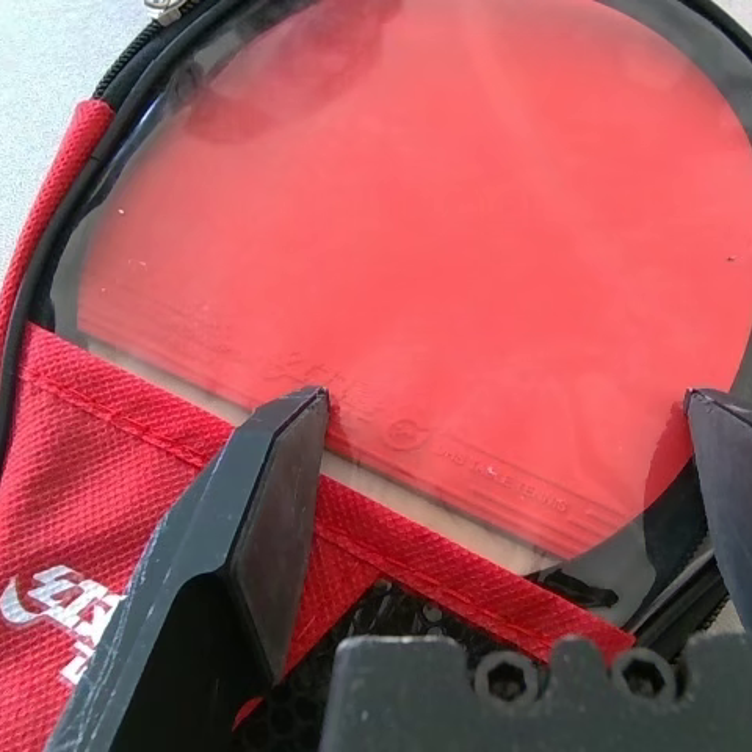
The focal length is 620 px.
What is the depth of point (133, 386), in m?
0.126
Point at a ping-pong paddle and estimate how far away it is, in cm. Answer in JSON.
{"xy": [450, 251], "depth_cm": 14.7}
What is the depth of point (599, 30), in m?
0.169
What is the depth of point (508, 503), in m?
0.126
